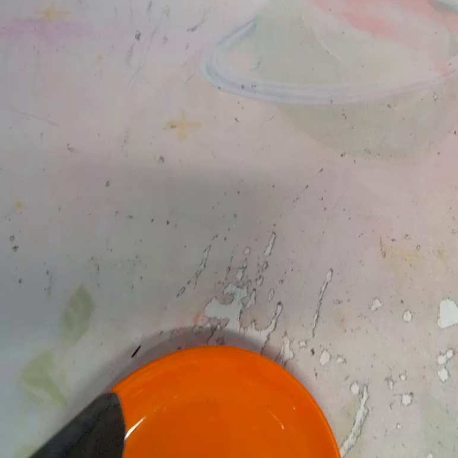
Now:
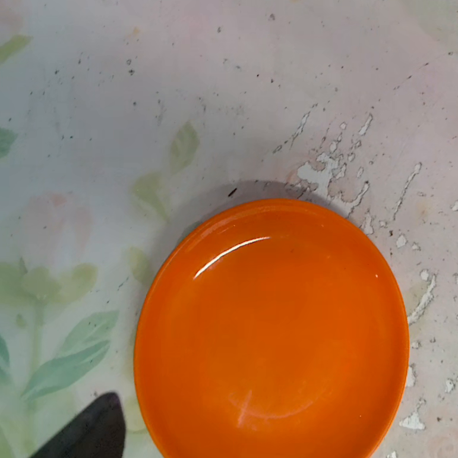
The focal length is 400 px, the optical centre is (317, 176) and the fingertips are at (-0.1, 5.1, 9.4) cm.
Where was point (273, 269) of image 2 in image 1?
[187, 431]
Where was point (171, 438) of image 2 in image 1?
out of view
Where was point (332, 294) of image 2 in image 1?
[256, 442]
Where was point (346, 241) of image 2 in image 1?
[261, 379]
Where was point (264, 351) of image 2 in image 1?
out of view
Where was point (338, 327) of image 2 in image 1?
out of view
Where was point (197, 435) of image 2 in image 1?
out of view
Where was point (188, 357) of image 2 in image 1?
out of view
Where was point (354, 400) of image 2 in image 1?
out of view
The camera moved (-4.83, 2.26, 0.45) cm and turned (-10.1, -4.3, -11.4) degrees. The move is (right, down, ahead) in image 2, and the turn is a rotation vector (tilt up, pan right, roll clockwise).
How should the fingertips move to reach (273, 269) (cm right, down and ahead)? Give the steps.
Match in image 1: (187, 431)
Lens distortion: small
With the camera's turn undone = (187, 431) rotated by (10.1, 4.3, 11.4) degrees = (193, 313)
Disparity in x = 193 - 273 = -80 px
Pixels from centre = 193 - 317 = -124 px
Depth = (focal length × move right - pixels from centre × move ahead) / disparity = (400 × (-4.83) - (-124) × 0.45) / (-80) = (-1932 - (-55.8)) / (-80) = -1876.2 / (-80) = 23.5 cm
Right of the camera ≈ -2.5 cm
Down from the camera ≈ 5.0 cm
From the fingertips = (right, down, depth) - fingertips = (-2.5, 5.0, 23.5) - (-0.1, 5.1, 9.4) = (-2.4, -0.1, 14.1) cm
Between the fingers? no
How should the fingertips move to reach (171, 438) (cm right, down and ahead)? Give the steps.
Match in image 1: out of view, so can't triangulate
Estimated depth ≈ 20.6 cm
Right of the camera ≈ -7.5 cm
Down from the camera ≈ 12.6 cm
From the fingertips = (right, down, depth) - fingertips = (-7.5, 12.6, 20.6) - (-0.1, 5.1, 9.4) = (-7.4, 7.5, 11.2) cm
Between the fingers? no
